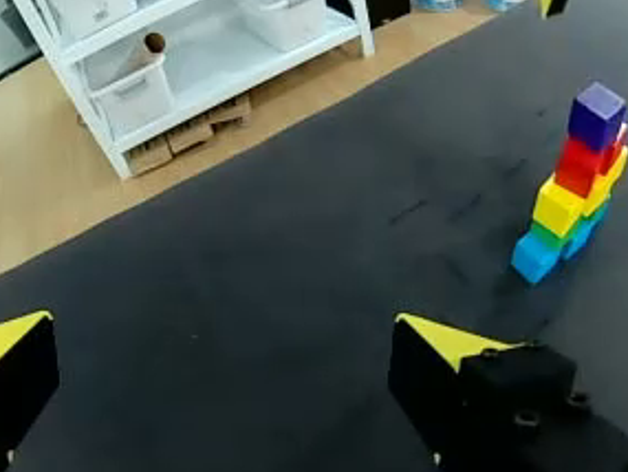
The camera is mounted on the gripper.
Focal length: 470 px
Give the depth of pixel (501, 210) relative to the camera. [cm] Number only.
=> 40.4
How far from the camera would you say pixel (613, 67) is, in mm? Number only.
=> 485
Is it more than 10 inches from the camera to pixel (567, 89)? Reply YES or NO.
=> YES.
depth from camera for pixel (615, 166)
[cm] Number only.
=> 29.6
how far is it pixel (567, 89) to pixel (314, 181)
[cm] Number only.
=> 32.7
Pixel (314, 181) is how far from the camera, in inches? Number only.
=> 18.4
